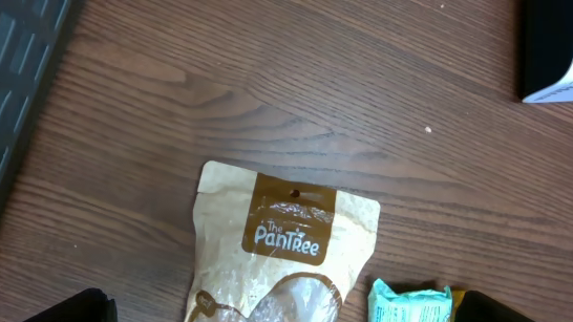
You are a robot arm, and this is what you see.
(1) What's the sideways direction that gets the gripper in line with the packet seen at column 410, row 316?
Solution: right
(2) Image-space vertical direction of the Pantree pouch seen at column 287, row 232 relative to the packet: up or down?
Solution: up
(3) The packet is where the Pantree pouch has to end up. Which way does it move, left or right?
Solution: right
